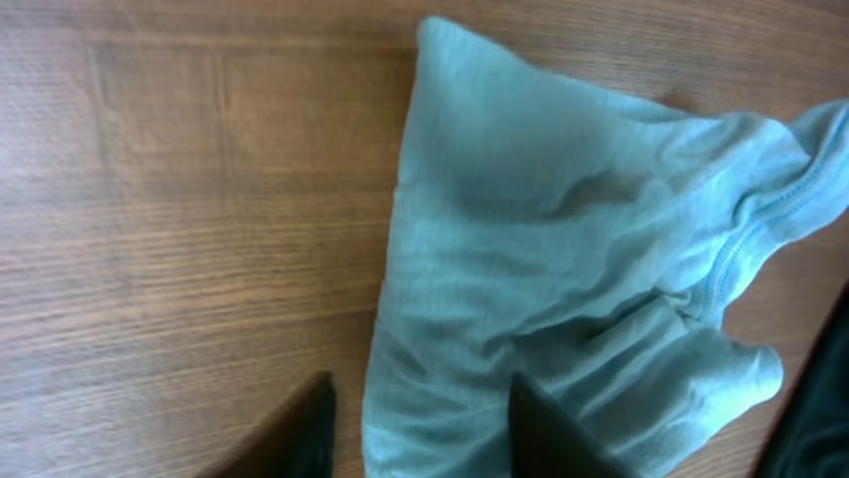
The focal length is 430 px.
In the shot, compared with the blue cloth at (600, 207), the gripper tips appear lower.
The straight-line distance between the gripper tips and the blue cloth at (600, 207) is 108 mm.
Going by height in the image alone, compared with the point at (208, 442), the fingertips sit higher.
